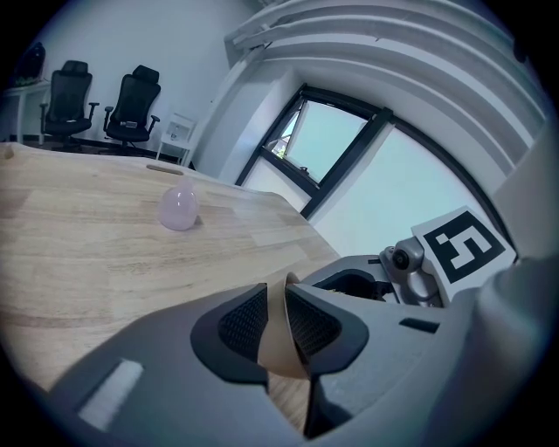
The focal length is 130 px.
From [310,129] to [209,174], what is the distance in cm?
131.4

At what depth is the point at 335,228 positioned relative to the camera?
1017mm

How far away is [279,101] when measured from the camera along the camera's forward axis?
1.110m

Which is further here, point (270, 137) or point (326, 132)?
point (270, 137)

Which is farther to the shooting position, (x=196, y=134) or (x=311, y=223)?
(x=196, y=134)

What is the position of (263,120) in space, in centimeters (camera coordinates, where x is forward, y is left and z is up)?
(119.9, 15.7, 105.6)

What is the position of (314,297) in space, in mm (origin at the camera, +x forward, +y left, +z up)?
(79, -25, -52)

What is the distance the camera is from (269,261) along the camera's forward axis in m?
0.312

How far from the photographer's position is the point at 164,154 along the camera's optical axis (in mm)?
1494

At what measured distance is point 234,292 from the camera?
0.289ft

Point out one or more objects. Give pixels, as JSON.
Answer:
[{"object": "brown bowl", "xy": [281, 345]}]

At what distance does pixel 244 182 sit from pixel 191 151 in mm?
898

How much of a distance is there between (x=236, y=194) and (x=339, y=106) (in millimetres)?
1255

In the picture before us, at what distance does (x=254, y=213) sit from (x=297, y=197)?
789mm

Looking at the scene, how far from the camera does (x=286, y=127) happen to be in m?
1.355

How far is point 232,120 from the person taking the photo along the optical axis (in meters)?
1.296

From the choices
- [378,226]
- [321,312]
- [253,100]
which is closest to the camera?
[321,312]

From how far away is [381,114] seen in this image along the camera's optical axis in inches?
27.46
